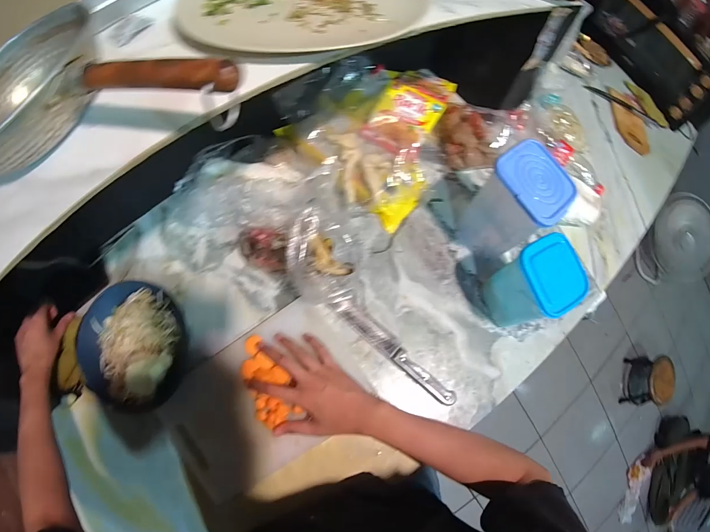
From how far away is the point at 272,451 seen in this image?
0.435m

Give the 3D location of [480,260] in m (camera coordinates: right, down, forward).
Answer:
(0.206, -0.010, 0.560)

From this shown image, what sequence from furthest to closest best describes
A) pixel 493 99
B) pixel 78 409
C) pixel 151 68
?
pixel 493 99
pixel 78 409
pixel 151 68

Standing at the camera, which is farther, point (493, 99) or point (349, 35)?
point (493, 99)

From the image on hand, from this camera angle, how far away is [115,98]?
9.10 inches

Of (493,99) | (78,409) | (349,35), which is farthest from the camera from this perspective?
(493,99)

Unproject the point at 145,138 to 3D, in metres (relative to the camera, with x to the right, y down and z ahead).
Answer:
(-0.152, -0.099, 0.220)

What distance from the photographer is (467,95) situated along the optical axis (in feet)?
2.116

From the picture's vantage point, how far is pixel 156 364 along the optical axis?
41.8cm

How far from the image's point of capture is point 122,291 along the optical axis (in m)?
0.474

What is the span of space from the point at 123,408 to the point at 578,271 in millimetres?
685

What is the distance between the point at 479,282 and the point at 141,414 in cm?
57.0

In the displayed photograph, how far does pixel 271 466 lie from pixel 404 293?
323mm

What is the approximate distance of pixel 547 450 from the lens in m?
1.286

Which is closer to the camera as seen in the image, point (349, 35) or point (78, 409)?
point (349, 35)

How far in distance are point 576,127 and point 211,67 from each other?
757 millimetres

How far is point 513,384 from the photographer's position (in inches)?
20.03

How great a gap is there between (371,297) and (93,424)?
1.641 feet

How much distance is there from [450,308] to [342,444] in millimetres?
260

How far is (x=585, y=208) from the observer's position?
1.838 ft

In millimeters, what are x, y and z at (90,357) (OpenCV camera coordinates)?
(-402, 136, 420)

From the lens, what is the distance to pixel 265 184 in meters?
0.500
